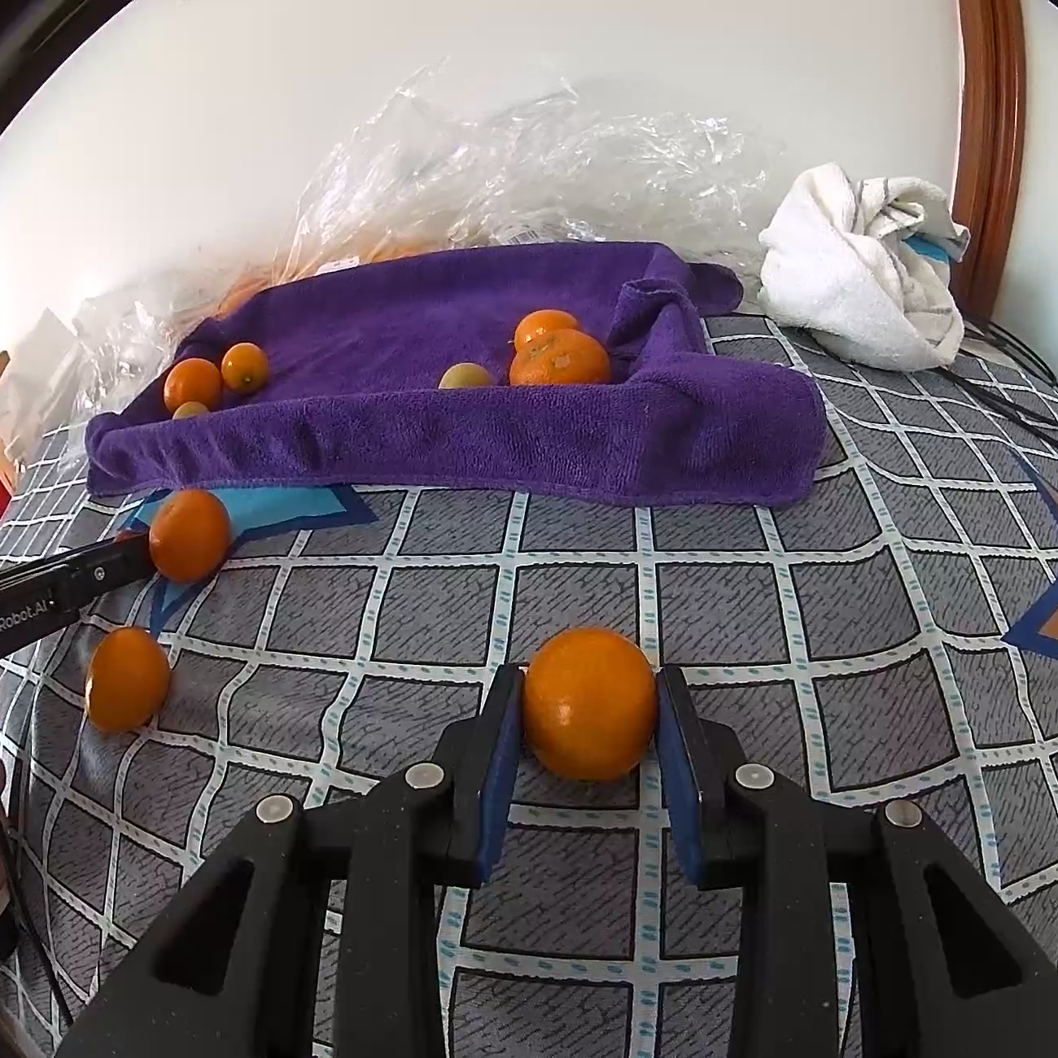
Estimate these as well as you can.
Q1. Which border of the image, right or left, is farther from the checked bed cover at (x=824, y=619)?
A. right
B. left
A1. B.

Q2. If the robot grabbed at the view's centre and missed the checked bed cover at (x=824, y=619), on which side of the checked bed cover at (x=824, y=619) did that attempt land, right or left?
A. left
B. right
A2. A.

